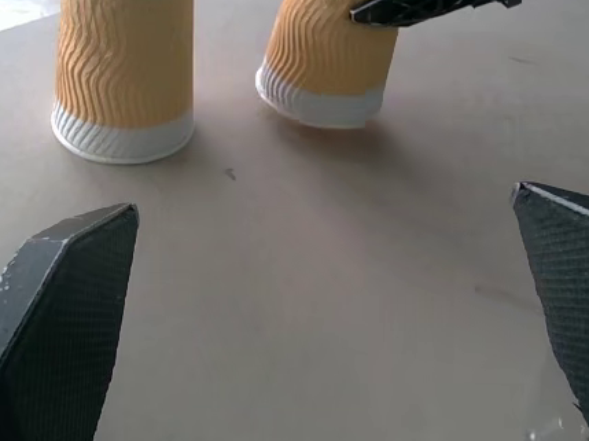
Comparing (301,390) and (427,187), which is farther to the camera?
(427,187)

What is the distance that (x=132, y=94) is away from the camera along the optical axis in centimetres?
23.3

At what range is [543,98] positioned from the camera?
1.269ft

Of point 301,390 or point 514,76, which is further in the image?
point 514,76

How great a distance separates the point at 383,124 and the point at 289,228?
113mm

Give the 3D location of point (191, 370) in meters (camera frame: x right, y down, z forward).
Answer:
(-0.034, 0.050, 0.182)

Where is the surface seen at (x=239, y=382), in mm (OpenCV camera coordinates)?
(-18, 54, 183)

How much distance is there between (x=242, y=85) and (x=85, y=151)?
0.108 metres

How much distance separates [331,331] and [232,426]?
2.07 inches

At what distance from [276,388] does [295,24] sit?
0.173 meters

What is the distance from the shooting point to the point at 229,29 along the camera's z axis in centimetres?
36.3

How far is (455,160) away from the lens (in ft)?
1.001

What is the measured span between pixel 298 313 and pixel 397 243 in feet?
0.214

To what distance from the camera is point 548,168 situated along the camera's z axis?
32.0 centimetres

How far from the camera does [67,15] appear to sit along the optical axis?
0.711 ft

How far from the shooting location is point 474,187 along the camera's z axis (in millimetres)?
290

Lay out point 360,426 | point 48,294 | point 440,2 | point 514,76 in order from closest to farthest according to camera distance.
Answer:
point 48,294
point 360,426
point 440,2
point 514,76

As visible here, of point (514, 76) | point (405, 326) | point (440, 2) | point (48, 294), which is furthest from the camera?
point (514, 76)

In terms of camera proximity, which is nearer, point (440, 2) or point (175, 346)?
point (175, 346)

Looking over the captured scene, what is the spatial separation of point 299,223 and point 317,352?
0.215 feet

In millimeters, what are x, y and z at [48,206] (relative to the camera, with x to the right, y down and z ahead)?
(-101, -6, 219)

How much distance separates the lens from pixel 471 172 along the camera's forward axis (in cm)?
30.1

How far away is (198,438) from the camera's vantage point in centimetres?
16.7
